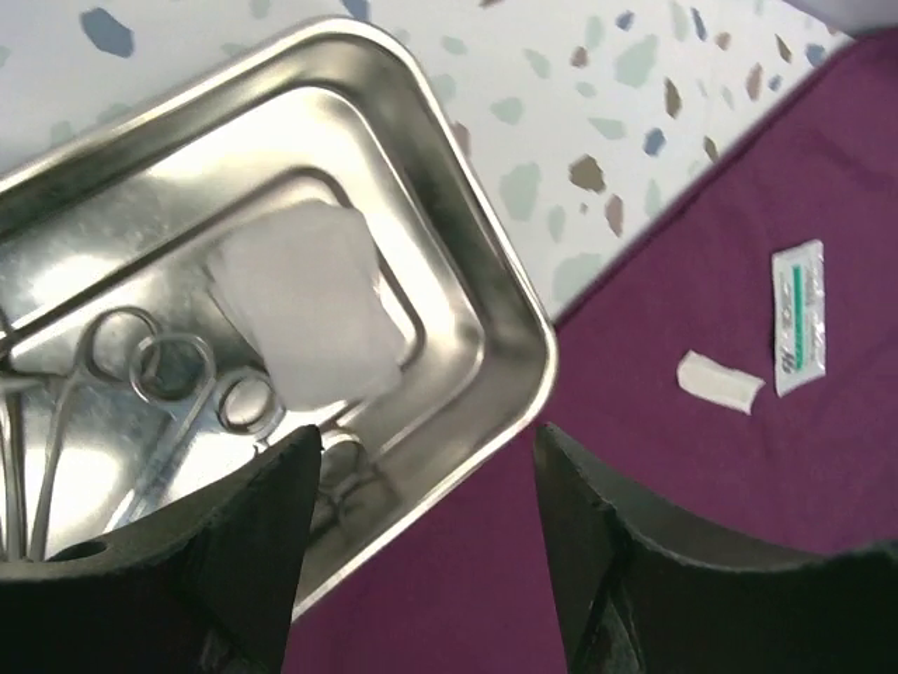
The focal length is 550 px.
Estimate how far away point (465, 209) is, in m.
0.208
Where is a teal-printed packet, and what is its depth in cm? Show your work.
Location: (800, 322)
Endpoints: (797, 248), (801, 385)
Span in pixels = √((801 - 797)² + (385 - 248)²) = 137 px
Real span ≈ 9.4 cm
Distance = focal length × real span / span in pixels = 550 × 9.4 / 137 = 37.7 cm
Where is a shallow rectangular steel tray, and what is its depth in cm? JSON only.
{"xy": [329, 115], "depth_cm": 21.1}
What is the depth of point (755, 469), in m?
0.364
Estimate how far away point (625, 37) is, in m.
0.271
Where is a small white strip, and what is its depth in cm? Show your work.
Location: (703, 378)
Endpoints: (710, 401), (724, 367)
Span in pixels = √((724 - 710)² + (401 - 367)²) = 37 px
Real span ≈ 2.2 cm
Distance = focal length × real span / span in pixels = 550 × 2.2 / 37 = 32.7 cm
